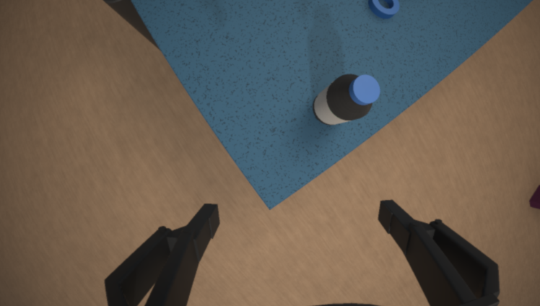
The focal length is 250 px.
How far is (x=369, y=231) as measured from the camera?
1.14 metres

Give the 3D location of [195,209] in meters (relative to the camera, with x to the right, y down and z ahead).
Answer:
(-0.347, 0.261, 1.116)

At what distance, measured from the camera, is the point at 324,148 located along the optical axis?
0.39 meters

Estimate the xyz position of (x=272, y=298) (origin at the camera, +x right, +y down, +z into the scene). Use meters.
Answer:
(0.005, 0.743, 1.145)

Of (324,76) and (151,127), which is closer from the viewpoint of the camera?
(324,76)

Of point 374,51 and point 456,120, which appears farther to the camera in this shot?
point 456,120

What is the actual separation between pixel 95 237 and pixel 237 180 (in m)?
0.89

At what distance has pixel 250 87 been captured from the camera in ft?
1.26

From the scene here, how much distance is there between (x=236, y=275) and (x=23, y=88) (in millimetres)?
1782

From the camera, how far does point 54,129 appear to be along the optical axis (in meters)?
1.08

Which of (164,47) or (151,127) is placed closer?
(164,47)

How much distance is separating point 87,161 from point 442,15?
1534 millimetres

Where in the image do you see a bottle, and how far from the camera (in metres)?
[346,99], 0.260 metres

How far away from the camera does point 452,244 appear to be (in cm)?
9.6

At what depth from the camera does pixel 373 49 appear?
1.264 ft

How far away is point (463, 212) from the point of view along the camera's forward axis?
3.774 ft

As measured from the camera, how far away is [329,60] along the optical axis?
1.263 ft

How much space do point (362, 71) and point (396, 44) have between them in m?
0.09
